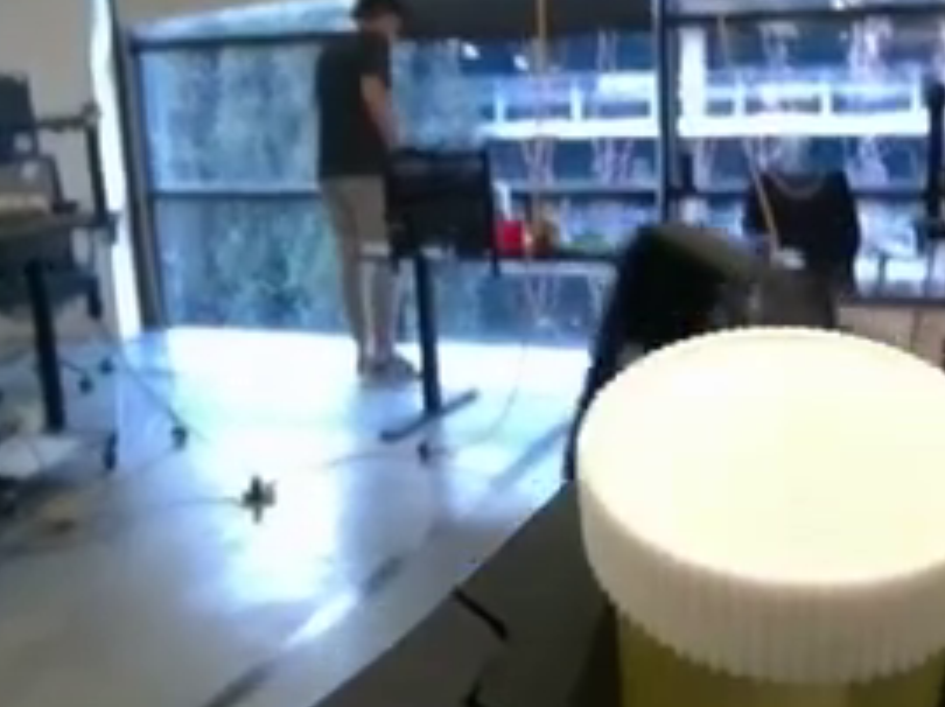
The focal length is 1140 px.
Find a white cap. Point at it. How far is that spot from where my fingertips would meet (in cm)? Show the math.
Where the fingertips would meet: at (732, 507), depth ≈ 11.0 cm
White cap: at (799, 470), depth ≈ 6.8 cm
Forward = object depth − fingertip depth = 6.8 − 11.0 = -4.2 cm
Right of the fingertips ≈ 0.0 cm
Down from the fingertips ≈ -0.9 cm
Total distance = √(forward² + right² + down²) = √((-4.2)² + 0.0² + (-0.9)²) = 4.3 cm
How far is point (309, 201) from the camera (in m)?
5.374
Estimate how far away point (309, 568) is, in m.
3.334
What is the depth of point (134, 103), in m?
5.445
